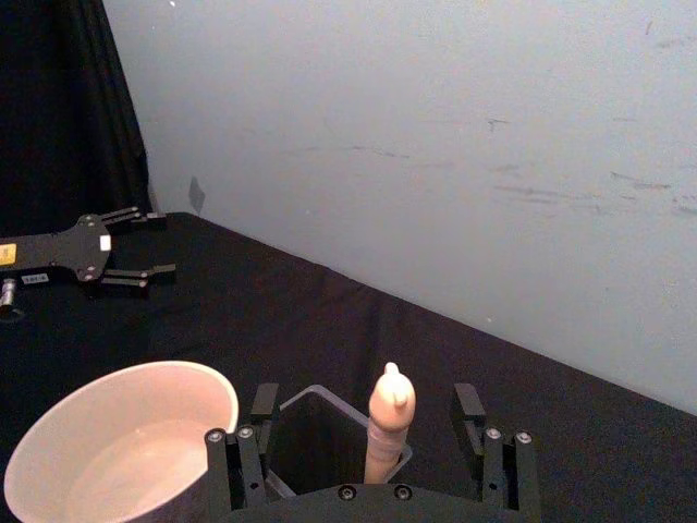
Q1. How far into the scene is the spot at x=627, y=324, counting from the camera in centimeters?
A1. 36.5

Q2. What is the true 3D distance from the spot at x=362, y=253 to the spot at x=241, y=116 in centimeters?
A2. 29.2

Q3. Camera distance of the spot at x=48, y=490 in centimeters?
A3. 25.7

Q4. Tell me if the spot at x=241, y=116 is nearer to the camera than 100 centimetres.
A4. yes

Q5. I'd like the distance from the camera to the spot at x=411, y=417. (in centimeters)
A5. 15.8

